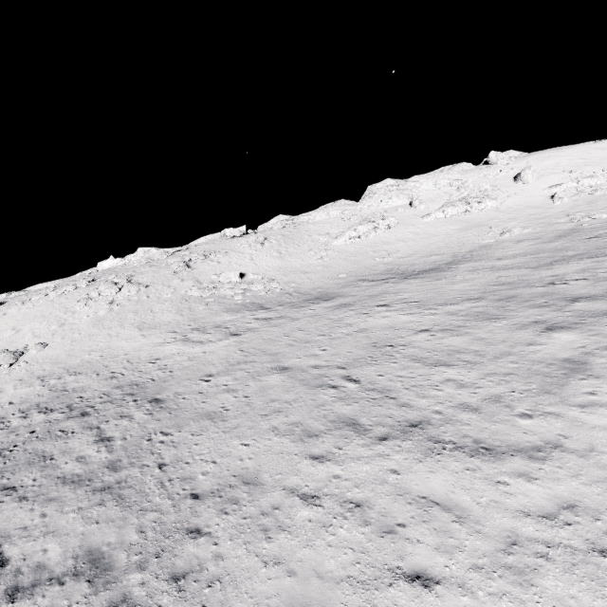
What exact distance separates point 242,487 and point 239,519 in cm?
103

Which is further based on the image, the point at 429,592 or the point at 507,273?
the point at 507,273

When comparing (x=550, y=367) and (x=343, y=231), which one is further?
(x=343, y=231)

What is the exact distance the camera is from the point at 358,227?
48031 millimetres

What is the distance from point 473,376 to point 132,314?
3071 centimetres

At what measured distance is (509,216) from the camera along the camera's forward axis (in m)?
43.5

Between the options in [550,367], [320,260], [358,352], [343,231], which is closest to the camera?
[550,367]

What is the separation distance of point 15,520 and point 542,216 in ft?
180

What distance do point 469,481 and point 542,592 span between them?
2607mm

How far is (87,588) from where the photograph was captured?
24.1 ft

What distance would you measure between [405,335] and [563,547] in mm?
11345

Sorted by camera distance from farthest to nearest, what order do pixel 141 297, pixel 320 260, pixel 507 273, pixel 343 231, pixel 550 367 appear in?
pixel 343 231 → pixel 320 260 → pixel 141 297 → pixel 507 273 → pixel 550 367

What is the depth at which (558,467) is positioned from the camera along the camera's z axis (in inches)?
336

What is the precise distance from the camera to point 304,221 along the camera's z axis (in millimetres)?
61906

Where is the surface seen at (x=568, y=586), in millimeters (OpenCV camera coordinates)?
(5319, 5681, 6090)

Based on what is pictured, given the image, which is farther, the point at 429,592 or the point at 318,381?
the point at 318,381

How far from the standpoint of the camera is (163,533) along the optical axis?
8.42m

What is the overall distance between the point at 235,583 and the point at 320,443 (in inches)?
182

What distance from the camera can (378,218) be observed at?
49.9 meters

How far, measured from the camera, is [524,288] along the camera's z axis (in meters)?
20.0

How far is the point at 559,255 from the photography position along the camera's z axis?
2586 cm

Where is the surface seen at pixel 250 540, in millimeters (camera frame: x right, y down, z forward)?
(-1375, 6180, 7926)

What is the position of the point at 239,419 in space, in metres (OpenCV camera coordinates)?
(-2.69, 4.88, 12.74)
